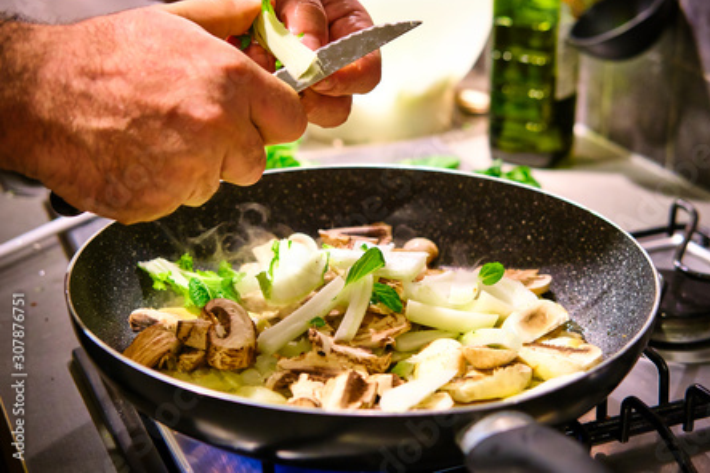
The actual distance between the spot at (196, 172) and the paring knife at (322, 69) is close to 8cm.
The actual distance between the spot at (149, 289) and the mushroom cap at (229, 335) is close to 9cm.
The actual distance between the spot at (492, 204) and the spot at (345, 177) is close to 9cm.
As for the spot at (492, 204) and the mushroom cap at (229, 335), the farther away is the spot at (492, 204).
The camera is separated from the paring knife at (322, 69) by 57cm.
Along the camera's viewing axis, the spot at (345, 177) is 70cm out.
